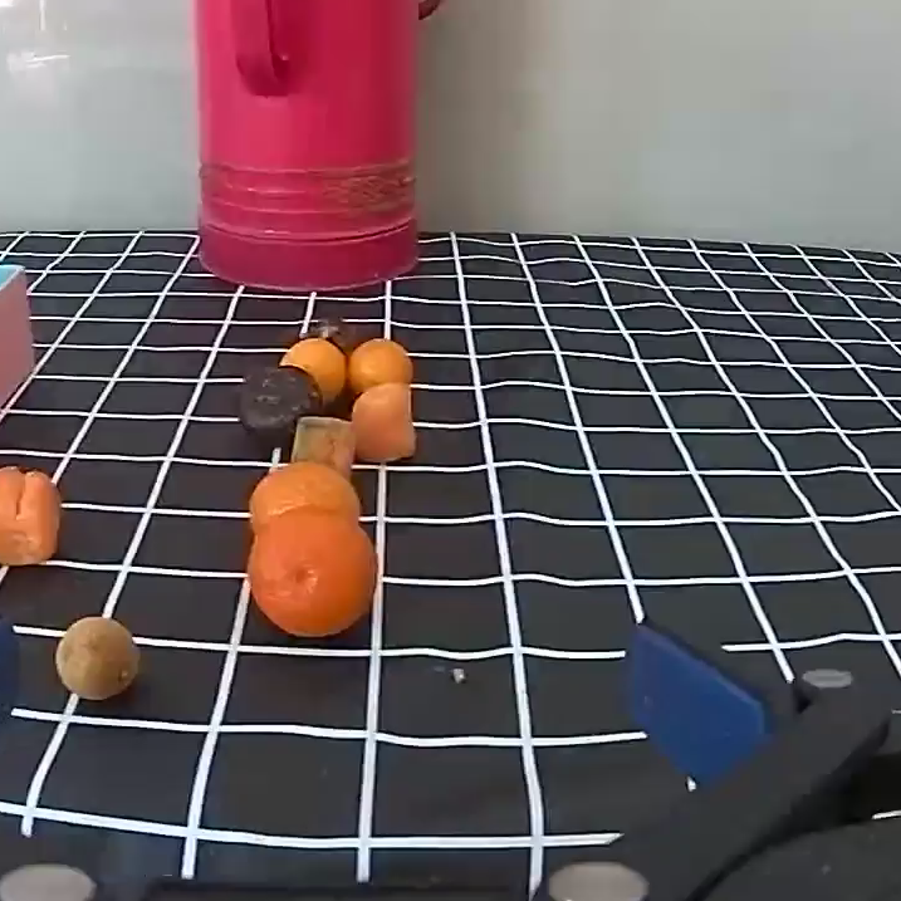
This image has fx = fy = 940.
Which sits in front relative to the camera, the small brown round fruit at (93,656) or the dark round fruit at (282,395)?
small brown round fruit
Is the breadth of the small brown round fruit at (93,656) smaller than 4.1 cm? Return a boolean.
true
